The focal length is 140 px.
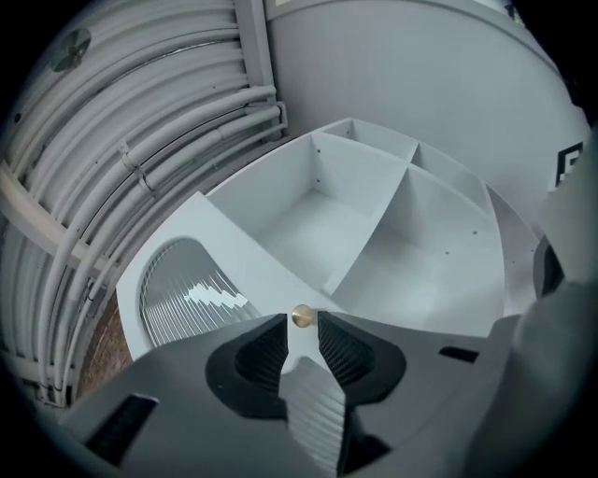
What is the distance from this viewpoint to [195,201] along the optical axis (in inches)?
9.60

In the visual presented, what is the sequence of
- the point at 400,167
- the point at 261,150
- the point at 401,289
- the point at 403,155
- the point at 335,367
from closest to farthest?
the point at 335,367, the point at 400,167, the point at 401,289, the point at 403,155, the point at 261,150

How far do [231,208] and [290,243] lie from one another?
21.3 centimetres

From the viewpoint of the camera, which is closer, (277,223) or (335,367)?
(335,367)

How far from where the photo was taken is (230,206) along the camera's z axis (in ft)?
1.080

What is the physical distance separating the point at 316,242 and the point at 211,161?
79.9 centimetres

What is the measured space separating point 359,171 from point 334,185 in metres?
0.124

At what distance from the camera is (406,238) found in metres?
0.436

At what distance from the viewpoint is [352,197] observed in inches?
19.25

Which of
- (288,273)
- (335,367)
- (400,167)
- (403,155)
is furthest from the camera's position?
(403,155)

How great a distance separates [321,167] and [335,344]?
1.726ft

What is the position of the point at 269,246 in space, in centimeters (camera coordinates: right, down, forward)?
(-10.1, 2.4, 45.9)

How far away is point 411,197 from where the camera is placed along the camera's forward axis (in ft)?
1.086

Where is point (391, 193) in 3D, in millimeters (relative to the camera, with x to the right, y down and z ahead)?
(172, -87, 234)

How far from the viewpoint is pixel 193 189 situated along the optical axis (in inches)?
30.56

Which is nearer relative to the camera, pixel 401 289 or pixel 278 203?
pixel 401 289

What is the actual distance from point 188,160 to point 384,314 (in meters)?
1.066

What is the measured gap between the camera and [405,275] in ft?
1.236

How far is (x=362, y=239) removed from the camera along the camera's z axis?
19.1 cm

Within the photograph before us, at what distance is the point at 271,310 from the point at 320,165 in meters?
0.496

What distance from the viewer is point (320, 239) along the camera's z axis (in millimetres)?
464

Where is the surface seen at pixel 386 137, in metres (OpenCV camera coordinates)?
(0.361, -0.428, 0.460)

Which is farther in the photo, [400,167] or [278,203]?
[278,203]
